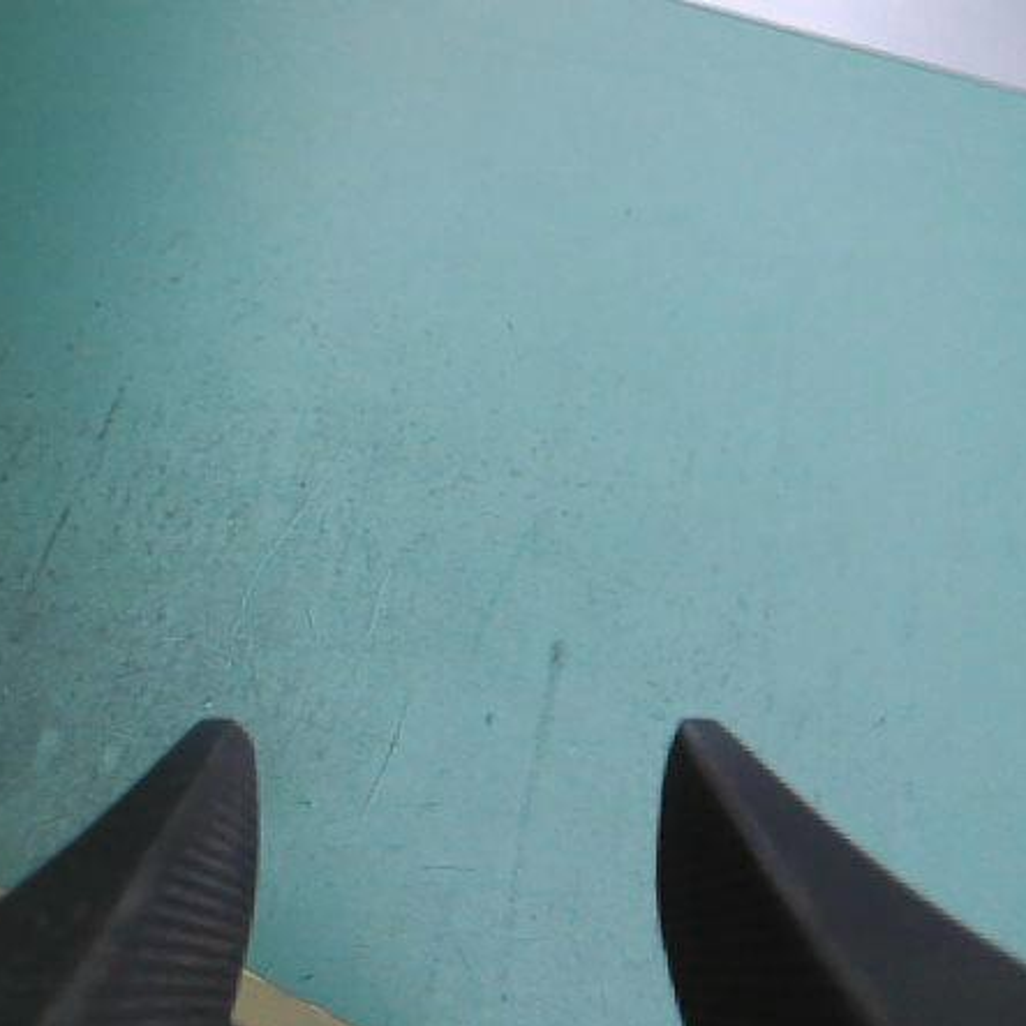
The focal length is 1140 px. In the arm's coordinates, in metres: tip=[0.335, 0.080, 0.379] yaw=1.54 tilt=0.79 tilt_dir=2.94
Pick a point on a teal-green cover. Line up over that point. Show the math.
Teal-green cover: pixel (456, 393)
Where the gripper would land: (292, 936)
Offset right in the picture ≈ 0.053 m
Offset up in the picture ≈ 0.213 m
Picture right, in the arm's axes = (cos(yaw), sin(yaw)) = (cos(1.54), sin(1.54)) = (0.031, 1.000)
Picture up, in the arm's axes = (-sin(yaw), cos(yaw)) = (-1.000, 0.031)
Move = offset right · picture right + offset up · picture up = 0.053 · (0.031, 1.000) + 0.213 · (-1.000, 0.031) = (-0.211, 0.060) m
Target = tip + move = (0.335, 0.080) + (-0.211, 0.060) = (0.124, 0.140) m
Length of the move = √((-0.211)² + 0.060²) = 0.219 m
Lined up before moving (within 0.02 m)? 0.219 ≥ 0.02, so no
